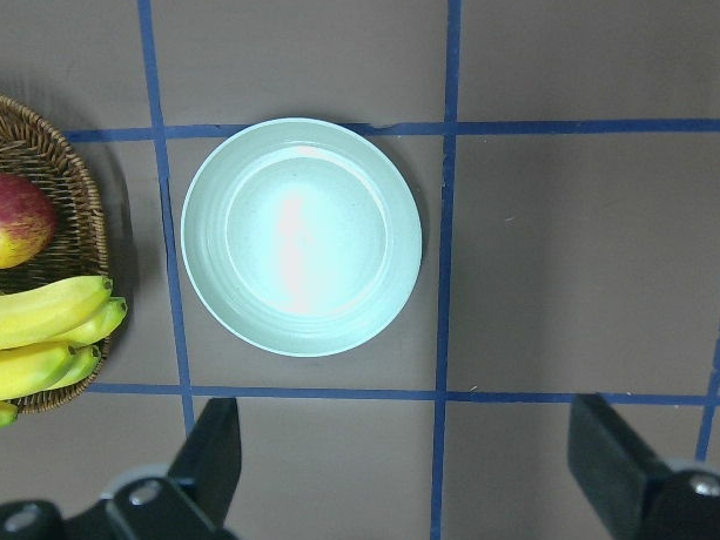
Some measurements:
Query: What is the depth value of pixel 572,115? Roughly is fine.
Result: Approx. 17 inches.
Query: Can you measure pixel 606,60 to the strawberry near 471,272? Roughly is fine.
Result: Not in view.
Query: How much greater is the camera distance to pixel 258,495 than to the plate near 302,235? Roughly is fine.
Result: Approx. 3 inches.
